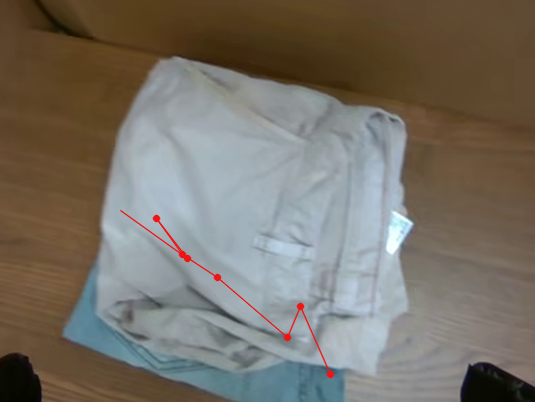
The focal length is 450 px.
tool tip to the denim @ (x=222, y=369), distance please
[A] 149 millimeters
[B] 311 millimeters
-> [B]
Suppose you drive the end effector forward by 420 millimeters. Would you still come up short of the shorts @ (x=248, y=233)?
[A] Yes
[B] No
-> [B]
